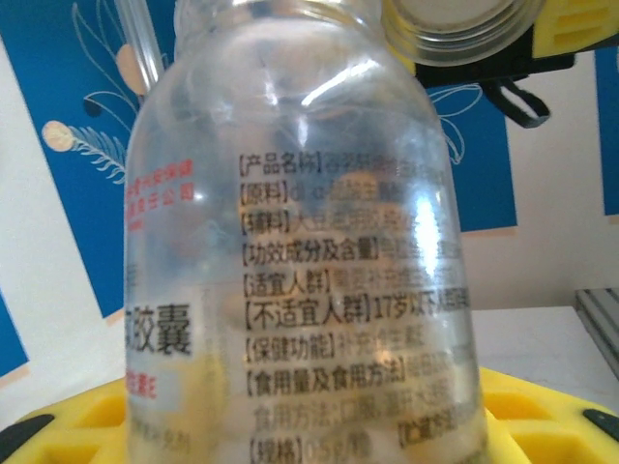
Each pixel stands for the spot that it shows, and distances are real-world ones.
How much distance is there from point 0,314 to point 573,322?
2.640ft

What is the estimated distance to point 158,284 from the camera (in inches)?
2.02

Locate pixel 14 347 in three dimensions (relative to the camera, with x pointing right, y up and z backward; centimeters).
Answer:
(-40.6, -15.9, -51.7)

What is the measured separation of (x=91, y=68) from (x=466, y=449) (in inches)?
32.79

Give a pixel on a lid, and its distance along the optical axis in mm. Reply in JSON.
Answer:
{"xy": [464, 23], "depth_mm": 140}

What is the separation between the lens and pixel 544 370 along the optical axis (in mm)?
468

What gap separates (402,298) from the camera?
0.05 meters

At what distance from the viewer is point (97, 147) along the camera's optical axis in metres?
0.68

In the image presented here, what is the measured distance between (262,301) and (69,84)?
0.77 meters

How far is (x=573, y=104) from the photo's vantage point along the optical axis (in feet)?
1.87

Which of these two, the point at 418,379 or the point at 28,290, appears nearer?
the point at 418,379

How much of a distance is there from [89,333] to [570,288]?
0.81 m

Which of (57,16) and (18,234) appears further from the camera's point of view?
(57,16)

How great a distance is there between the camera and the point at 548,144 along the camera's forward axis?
597 millimetres

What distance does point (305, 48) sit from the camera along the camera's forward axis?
5.7cm

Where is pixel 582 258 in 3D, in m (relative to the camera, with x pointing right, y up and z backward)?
(0.453, -0.045, -0.626)

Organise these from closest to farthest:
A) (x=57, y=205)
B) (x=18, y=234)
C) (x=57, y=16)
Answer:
(x=18, y=234)
(x=57, y=205)
(x=57, y=16)

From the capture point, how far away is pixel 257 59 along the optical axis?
0.184 ft
